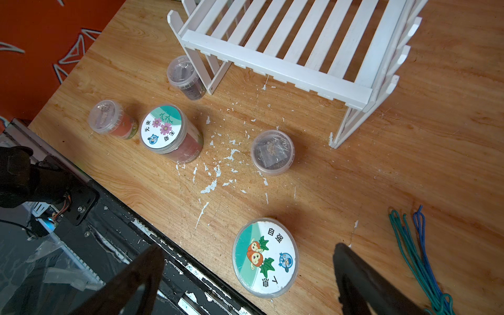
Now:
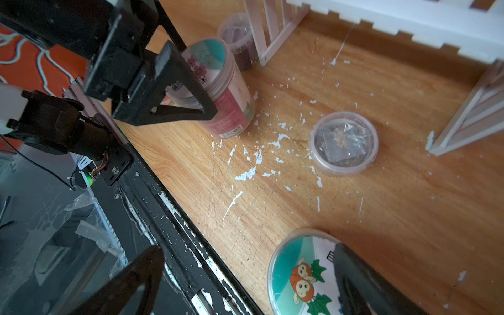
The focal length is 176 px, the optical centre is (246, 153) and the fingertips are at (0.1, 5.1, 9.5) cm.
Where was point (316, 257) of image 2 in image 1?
[261, 234]
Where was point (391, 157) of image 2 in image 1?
[309, 154]
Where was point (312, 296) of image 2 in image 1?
[262, 261]
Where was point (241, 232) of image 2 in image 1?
[212, 235]
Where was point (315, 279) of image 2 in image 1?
[262, 250]
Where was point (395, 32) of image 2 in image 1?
[285, 82]
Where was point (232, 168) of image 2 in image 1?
[197, 184]
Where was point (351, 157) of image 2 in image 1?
[279, 161]
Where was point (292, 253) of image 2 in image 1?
[246, 236]
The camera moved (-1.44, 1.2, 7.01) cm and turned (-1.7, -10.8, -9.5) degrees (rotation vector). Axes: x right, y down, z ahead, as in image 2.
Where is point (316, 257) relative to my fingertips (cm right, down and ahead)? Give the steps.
Match in image 1: (261, 234)
Lens distortion: small
Corrected for the turn = (261, 234) rotated by (1.7, 10.8, 9.5) degrees = (281, 234)
Shift in x = 281 − 316 = -35 px
Pixels from centre = 281 − 246 = 35 px
Depth = (focal length × move right − pixels from centre × move ahead) ÷ shift = (176 × (-1.44) − 35 × 7.01) ÷ (-35) = (-253.44 − 245.35) ÷ (-35) = -498.79 ÷ (-35) = 14.3 cm
Right of the camera ≈ 5.6 cm
Down from the camera ≈ 7.9 cm
Offset = (right, down, depth) − fingertips = (5.6, 7.9, 14.3) − (0.1, 5.1, 9.5) = (5.5, 2.8, 4.8) cm
Would the fingertips close on that exact spot? no
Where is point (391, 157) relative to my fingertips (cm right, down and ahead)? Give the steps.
Match in image 1: (309, 154)
Lens distortion: small
Corrected for the turn = (309, 154) rotated by (1.7, 10.8, 9.5) degrees = (349, 163)
Shift in x = 349 − 391 = -42 px
Pixels from centre = 349 − 246 = 103 px
Depth = (focal length × move right − pixels from centre × move ahead) ÷ shift = (176 × (-1.44) − 103 × 7.01) ÷ (-42) = (-253.44 − 722.03) ÷ (-42) = -975.47 ÷ (-42) = 23.2 cm
Right of the camera = (x − centre x) × depth ÷ focal length = (391 − 246) × 23.2 ÷ 176 = 19.1 cm
Down from the camera = (y − centre y) × depth ÷ focal length = (157 − 153) × 23.2 ÷ 176 = 0.5 cm
Offset = (right, down, depth) − fingertips = (19.1, 0.5, 23.2) − (0.1, 5.1, 9.5) = (19.0, -4.6, 13.7) cm
Would the fingertips close on that exact spot? no
